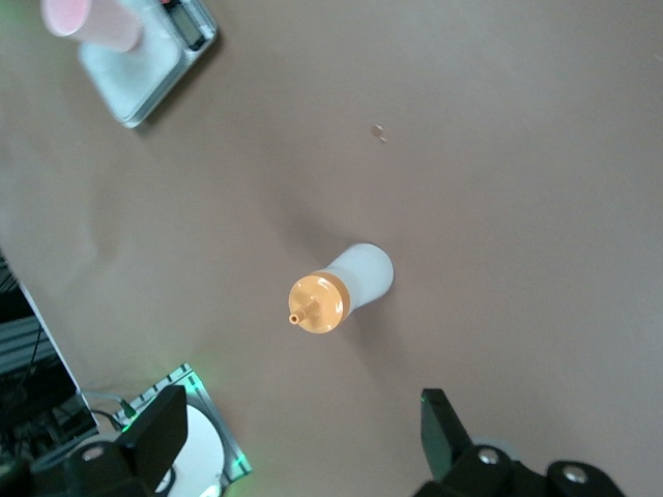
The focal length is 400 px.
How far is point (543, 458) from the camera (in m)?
0.448
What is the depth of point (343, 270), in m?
0.394
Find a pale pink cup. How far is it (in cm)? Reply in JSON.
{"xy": [107, 23], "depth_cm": 49.2}
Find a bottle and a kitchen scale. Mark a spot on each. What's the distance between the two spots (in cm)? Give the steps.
Bottle: pixel (357, 279), depth ~ 39.9 cm
Kitchen scale: pixel (132, 80), depth ~ 56.0 cm
Difference across the image ~ 40.8 cm
Depth difference = 56.0 - 39.9 = 16.1 cm
Distance = sqrt(difference across the image**2 + depth difference**2) = sqrt(40.8**2 + 16.1**2) = 43.9 cm
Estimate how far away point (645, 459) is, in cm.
41.1
